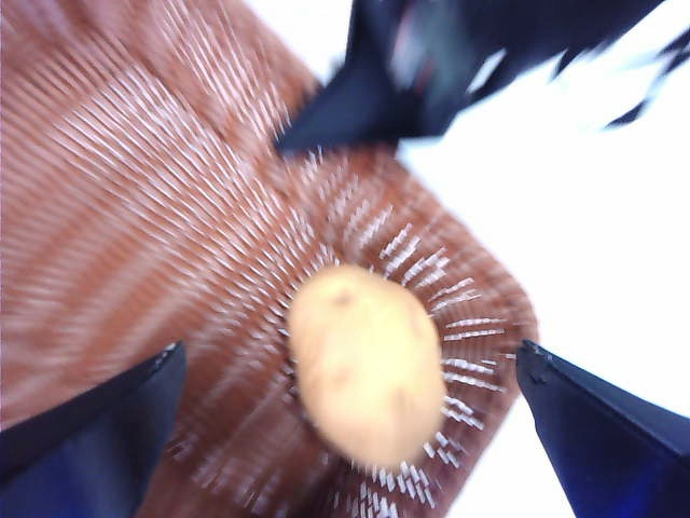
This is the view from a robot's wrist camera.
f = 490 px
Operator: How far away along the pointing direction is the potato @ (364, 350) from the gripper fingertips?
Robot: About 2 in, forward only.
